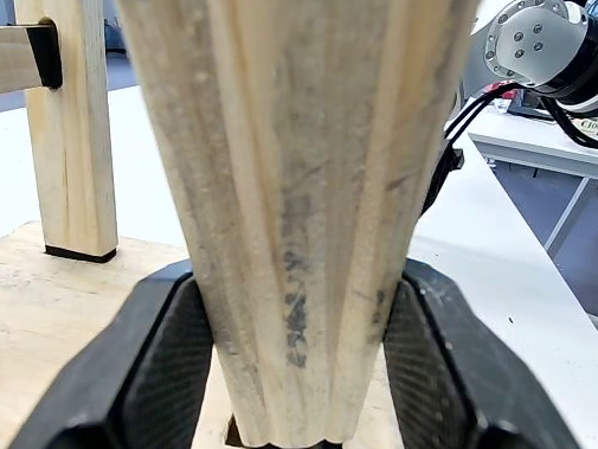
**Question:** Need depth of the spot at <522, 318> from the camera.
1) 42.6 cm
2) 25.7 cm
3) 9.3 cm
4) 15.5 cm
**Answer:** 2

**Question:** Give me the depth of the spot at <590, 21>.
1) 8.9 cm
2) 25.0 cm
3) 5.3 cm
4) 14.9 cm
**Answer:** 2

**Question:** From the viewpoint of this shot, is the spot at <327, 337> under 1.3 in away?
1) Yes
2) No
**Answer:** 2

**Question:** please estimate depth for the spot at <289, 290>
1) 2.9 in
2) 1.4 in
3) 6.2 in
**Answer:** 1

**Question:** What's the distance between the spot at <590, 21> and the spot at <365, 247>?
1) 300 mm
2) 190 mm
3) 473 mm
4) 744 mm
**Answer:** 1

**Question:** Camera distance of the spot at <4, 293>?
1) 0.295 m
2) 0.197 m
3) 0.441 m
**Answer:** 2

